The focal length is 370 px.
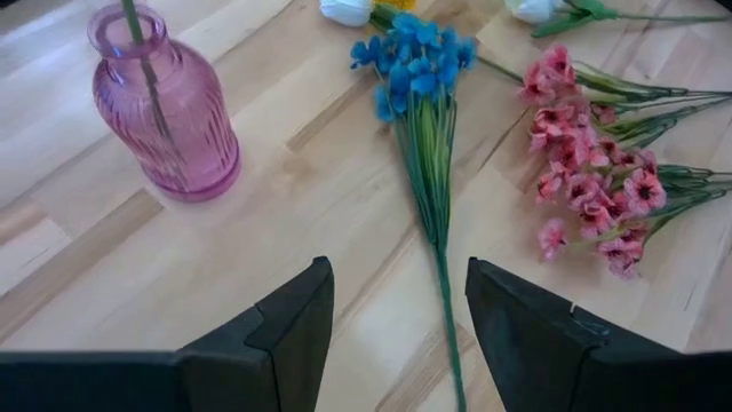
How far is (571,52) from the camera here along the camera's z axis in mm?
392

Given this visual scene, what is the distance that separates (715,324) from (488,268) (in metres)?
0.350

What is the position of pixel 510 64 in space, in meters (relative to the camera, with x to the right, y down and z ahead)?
(0.141, -0.145, 0.368)

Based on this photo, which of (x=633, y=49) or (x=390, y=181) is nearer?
(x=390, y=181)

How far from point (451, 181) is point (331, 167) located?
0.101 m

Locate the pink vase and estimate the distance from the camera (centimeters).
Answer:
[166,115], 18.3 centimeters

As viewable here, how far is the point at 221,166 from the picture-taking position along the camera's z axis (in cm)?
24.6

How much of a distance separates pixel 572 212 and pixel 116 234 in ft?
1.167

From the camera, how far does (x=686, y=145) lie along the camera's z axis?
1.244ft

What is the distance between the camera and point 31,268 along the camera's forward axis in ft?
0.753

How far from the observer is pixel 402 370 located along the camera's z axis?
0.253 m

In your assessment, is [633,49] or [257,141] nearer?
[257,141]

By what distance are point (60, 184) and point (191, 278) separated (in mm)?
112

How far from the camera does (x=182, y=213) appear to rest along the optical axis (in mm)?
259

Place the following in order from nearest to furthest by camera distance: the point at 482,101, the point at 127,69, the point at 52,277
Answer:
1. the point at 127,69
2. the point at 52,277
3. the point at 482,101

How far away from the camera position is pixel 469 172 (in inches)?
12.49

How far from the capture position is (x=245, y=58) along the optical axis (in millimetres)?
312

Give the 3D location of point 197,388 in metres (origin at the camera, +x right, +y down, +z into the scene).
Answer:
(-0.017, 0.018, 0.037)
